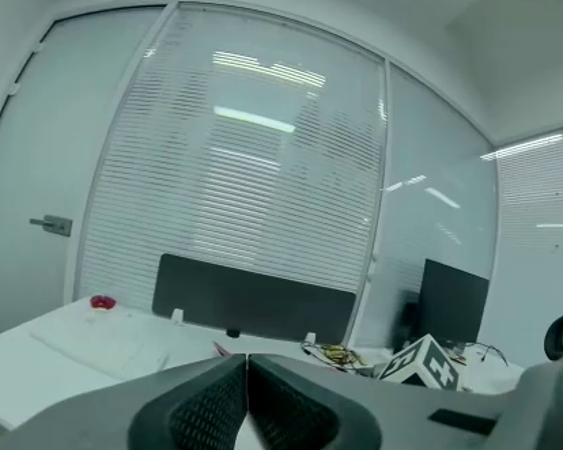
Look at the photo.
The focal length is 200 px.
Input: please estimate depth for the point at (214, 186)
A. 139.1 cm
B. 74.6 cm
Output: B.
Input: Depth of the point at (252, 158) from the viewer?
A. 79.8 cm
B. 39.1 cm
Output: A.
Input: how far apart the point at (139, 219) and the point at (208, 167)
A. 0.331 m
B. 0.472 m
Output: A.
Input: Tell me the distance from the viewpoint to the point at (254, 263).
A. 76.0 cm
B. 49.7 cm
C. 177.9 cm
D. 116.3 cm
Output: A.
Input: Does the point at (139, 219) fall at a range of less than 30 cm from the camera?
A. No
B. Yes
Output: A.
